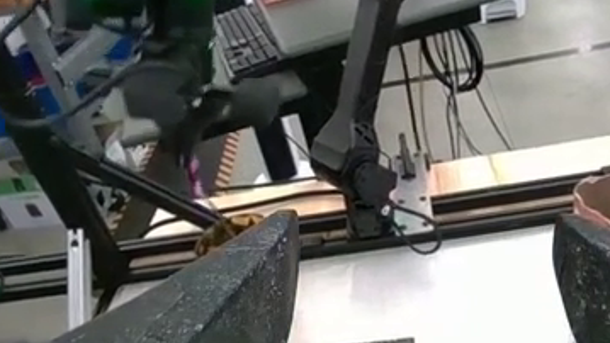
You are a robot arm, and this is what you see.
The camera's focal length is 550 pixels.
Operator: How much distance separates the camera from the spot at pixel 271,340, in centimeters?
Robot: 8.9 cm.
Operator: Given the spot at pixel 211,22 and the spot at pixel 456,167, return the one closer to the camera.
Robot: The spot at pixel 211,22.
Operator: From where this photo was taken, how far away is the spot at pixel 85,80, in centimeters?
Robot: 280.7 cm.
